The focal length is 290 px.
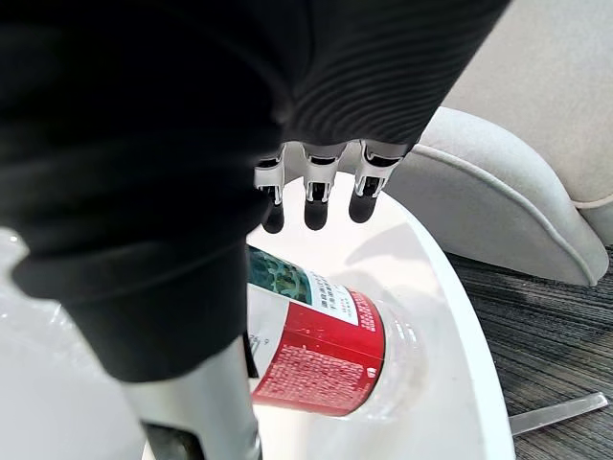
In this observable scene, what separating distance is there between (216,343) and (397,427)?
12.0cm

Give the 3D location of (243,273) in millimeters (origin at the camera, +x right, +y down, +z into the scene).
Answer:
(-12, 7, 64)

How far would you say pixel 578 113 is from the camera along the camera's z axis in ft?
0.873

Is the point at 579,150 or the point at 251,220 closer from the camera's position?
the point at 251,220

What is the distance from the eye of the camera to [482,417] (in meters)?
0.120

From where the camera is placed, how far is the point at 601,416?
429mm

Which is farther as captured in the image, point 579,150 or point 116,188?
point 579,150

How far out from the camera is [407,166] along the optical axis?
262 mm

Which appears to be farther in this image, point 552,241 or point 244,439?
point 552,241

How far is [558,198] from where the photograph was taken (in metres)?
0.271

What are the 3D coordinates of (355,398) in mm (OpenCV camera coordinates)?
(25, 67, 124)

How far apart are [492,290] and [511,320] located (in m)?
0.071

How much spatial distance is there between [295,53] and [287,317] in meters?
0.085

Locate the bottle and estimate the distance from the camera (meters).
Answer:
(318, 354), 0.111 meters

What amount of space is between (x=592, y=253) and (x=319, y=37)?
0.422 m

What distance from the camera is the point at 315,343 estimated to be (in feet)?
0.363

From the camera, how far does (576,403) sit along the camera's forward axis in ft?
1.477

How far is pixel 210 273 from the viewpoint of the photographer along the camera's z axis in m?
0.054
